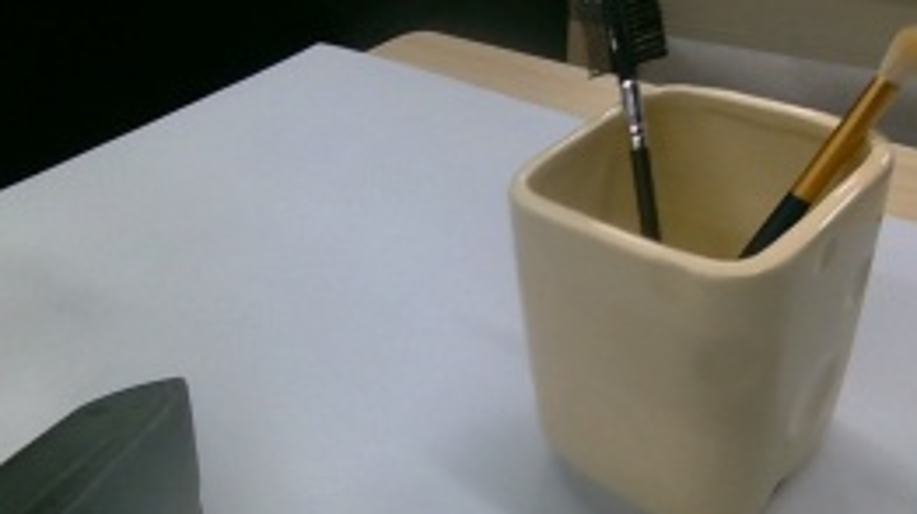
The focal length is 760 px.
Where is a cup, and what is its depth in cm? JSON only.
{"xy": [687, 340], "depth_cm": 18.4}
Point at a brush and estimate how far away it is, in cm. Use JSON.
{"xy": [915, 43], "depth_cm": 18.6}
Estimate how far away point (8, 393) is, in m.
0.349
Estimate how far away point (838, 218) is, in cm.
17.9
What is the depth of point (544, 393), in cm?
25.0
